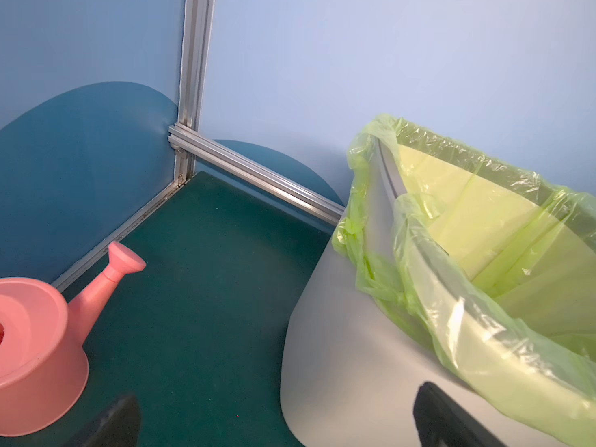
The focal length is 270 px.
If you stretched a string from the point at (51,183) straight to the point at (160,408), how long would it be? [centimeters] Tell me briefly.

The real-world distance between the point at (51,183) and the point at (160,408) is approximately 28.8 centimeters.

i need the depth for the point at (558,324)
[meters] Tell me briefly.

From the lens, the point at (558,324) is about 0.275 meters away.

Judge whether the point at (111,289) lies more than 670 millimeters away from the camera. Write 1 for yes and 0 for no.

0

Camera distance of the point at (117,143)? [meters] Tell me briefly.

In camera coordinates, the point at (117,143) has a depth of 0.399 meters.

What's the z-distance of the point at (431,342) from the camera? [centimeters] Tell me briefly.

From the lens, the point at (431,342) is about 13.4 centimeters away.

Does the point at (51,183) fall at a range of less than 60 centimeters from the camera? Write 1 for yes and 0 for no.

1

